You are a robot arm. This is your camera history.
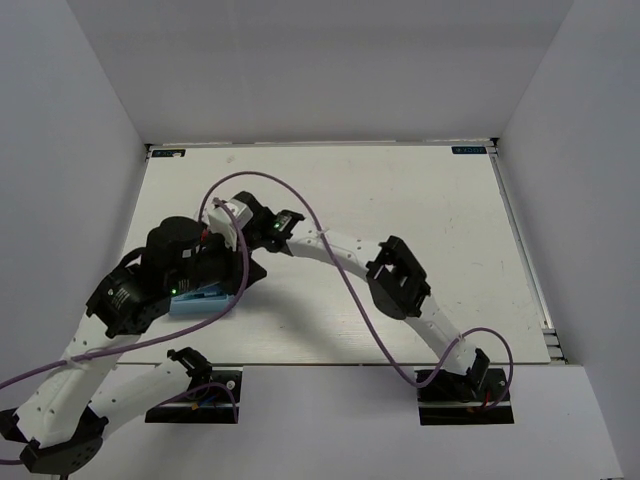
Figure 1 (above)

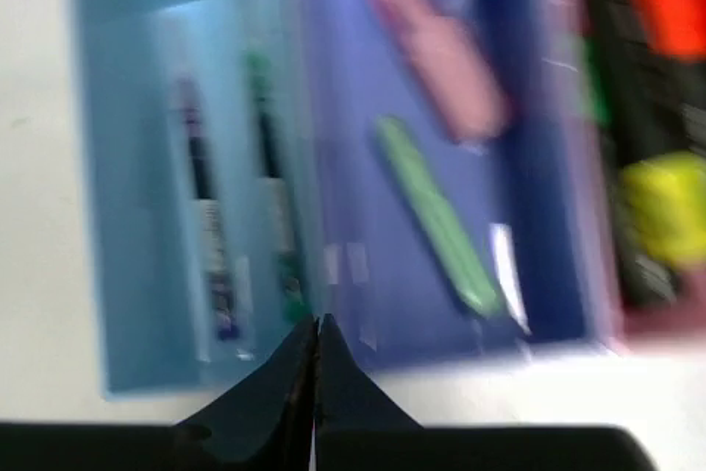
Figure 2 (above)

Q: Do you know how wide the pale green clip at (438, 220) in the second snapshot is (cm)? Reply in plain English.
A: The true width of the pale green clip at (438, 220) in the second snapshot is 1.4 cm.
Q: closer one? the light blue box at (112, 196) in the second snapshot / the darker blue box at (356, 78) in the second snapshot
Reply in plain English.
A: Between the light blue box at (112, 196) in the second snapshot and the darker blue box at (356, 78) in the second snapshot, the one closer to the camera is the light blue box.
